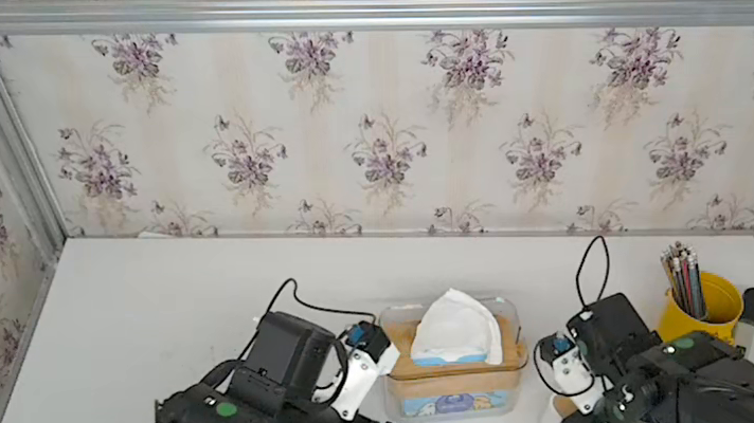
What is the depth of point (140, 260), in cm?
124.0
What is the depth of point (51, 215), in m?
1.21
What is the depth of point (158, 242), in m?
1.25
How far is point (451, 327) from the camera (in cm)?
98.7
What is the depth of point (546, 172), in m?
1.20
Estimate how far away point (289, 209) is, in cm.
123.4
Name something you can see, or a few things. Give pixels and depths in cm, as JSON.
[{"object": "blue tissue paper pack", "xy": [456, 327], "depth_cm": 98.4}, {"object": "pencils in cup", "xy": [681, 267], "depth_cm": 96.9}, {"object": "yellow pen cup", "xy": [721, 305], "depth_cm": 101.8}]
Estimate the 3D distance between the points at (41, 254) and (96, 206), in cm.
12.0
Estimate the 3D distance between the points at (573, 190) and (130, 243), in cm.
71.1
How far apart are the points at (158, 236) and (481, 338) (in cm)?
58.1
